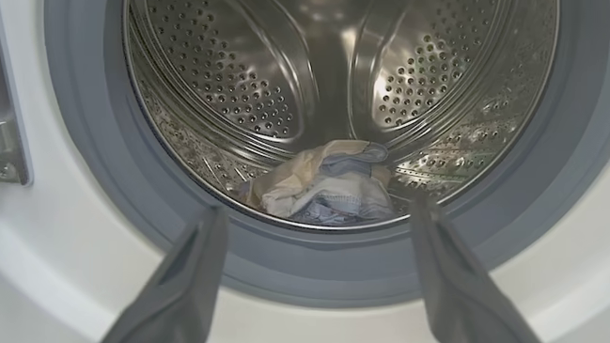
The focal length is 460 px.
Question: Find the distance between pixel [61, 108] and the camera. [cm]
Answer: 23.0 cm.

